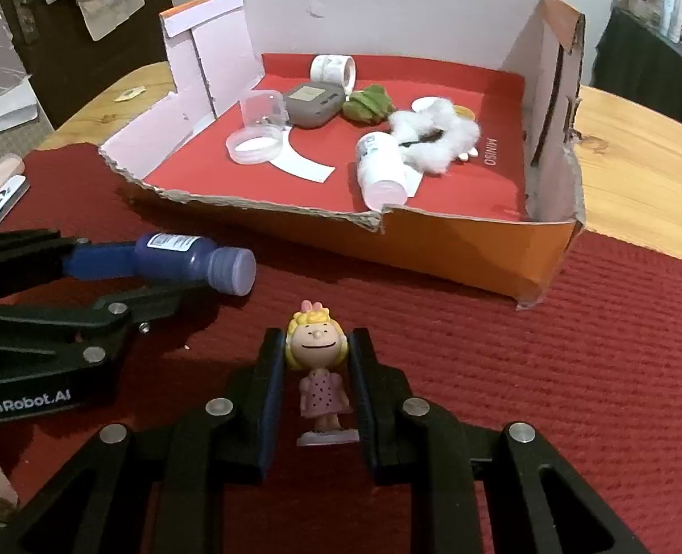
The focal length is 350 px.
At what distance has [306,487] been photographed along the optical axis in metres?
0.115

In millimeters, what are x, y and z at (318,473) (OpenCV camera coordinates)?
(-7, 75, 118)

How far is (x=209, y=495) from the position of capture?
5.3 centimetres

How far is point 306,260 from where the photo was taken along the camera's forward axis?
177 mm

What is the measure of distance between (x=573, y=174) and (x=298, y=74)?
28.1cm

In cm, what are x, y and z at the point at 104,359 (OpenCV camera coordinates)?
(-6.5, 2.5, 8.1)

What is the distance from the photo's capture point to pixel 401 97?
267mm

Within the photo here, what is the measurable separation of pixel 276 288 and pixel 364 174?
7.2cm

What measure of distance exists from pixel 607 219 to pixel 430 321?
0.148 metres

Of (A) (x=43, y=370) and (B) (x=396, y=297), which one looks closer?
(A) (x=43, y=370)

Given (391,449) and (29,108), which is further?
(29,108)

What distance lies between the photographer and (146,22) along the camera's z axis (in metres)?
1.070

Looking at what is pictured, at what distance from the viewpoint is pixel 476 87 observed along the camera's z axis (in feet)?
0.829

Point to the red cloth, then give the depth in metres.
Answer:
(602,342), 0.132 metres

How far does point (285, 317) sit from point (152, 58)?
5.458 ft

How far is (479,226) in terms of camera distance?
0.363ft

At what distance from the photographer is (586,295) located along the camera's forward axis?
148 millimetres

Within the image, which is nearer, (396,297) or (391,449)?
(391,449)

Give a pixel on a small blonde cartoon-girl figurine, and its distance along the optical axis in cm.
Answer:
(320, 371), 11.2 cm
